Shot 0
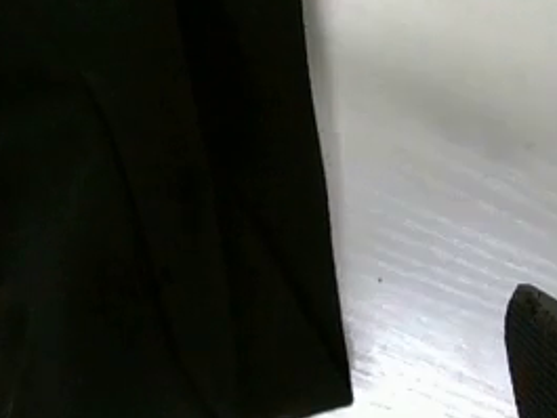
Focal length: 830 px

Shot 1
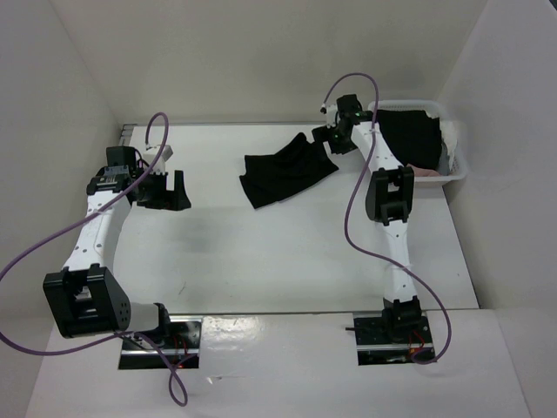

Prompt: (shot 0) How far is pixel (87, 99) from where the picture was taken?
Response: roughly 17.3 cm

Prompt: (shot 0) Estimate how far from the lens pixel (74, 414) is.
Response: roughly 19.1 cm

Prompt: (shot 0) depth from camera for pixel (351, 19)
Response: roughly 16.5 cm

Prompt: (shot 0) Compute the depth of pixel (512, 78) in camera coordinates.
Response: roughly 16.6 cm

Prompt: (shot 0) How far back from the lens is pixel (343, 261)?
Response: roughly 18.4 cm

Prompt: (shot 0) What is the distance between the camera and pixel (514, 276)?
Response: roughly 18.2 cm

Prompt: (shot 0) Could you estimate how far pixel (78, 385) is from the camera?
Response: roughly 18.9 cm

